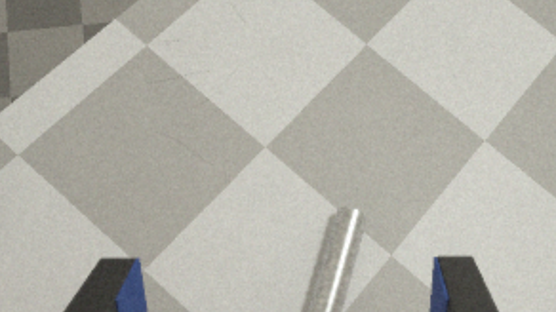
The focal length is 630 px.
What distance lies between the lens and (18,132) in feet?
0.668

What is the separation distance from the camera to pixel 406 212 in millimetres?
202

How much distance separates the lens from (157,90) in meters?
0.211

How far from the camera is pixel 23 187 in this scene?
0.198m

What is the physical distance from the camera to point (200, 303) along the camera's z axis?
18.9cm

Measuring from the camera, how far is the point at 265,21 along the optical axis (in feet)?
0.730
